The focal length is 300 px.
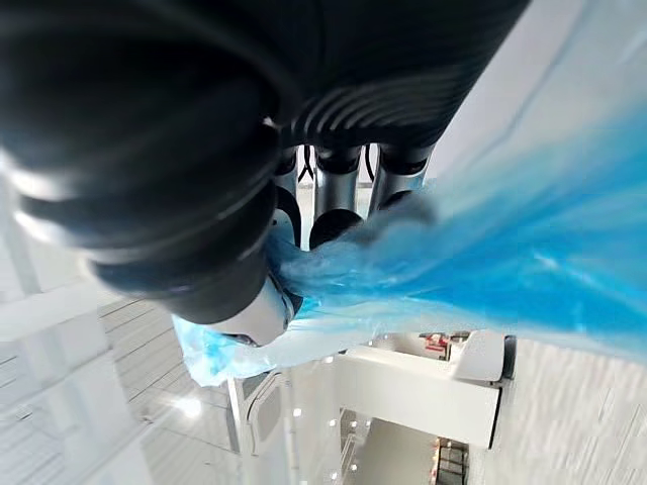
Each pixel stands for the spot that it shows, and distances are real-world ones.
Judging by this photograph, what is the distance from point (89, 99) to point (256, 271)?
0.144 ft

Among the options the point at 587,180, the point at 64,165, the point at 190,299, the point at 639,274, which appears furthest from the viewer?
the point at 587,180

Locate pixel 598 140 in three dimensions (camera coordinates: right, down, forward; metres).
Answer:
(0.116, -0.046, 0.123)

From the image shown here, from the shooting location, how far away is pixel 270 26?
0.146 feet

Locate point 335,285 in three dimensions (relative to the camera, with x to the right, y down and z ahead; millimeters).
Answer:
(7, 11, 105)

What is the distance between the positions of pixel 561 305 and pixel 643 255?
25mm

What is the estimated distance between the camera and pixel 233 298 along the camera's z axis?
6.9 cm

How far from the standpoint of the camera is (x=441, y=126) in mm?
88

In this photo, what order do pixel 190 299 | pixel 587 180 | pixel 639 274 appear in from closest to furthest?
1. pixel 190 299
2. pixel 639 274
3. pixel 587 180

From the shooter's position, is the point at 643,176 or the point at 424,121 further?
the point at 643,176

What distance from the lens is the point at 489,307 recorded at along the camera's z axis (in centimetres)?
9.6

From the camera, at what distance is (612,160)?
0.363ft

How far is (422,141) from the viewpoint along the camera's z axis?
0.092 m

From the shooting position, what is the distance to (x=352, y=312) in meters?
0.112

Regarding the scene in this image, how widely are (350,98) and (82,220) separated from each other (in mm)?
54

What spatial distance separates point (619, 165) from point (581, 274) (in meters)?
0.055

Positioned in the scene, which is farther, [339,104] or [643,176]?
[643,176]

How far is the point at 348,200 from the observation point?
0.437ft

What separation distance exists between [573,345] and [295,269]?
0.091 metres

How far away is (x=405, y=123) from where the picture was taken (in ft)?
0.260

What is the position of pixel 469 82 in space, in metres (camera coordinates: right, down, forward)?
(0.038, -0.042, 0.075)

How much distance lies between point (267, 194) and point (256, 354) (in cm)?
8.4

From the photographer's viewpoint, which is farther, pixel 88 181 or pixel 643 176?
pixel 643 176
